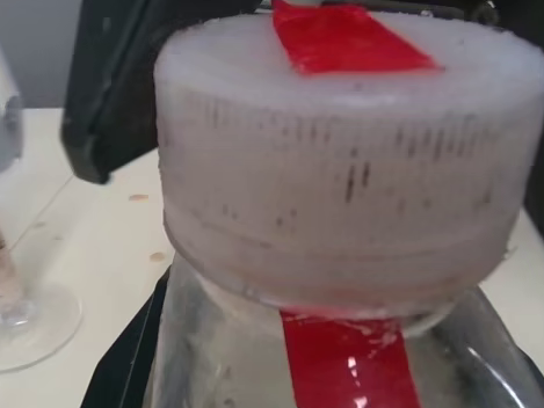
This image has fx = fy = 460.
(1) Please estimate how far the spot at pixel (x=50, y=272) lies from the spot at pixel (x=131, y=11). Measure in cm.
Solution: 28.6 centimeters.
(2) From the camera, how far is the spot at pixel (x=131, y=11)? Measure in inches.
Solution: 2.3 inches.
